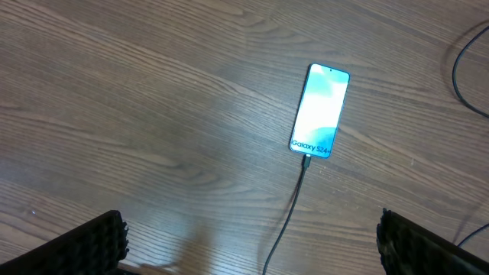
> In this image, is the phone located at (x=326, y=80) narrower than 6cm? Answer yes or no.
No
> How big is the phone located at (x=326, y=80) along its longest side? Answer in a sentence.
I'd put the phone located at (x=326, y=80) at 15.4cm.
